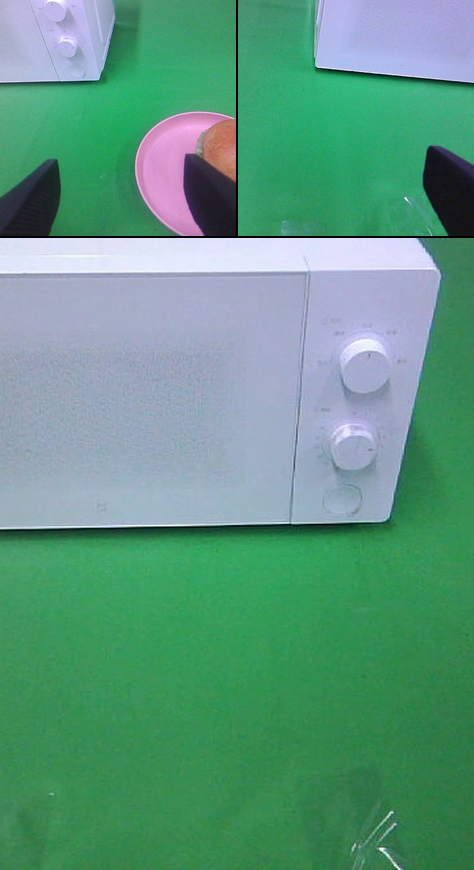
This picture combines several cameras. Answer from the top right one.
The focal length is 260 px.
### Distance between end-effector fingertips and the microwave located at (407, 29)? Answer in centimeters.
40.3

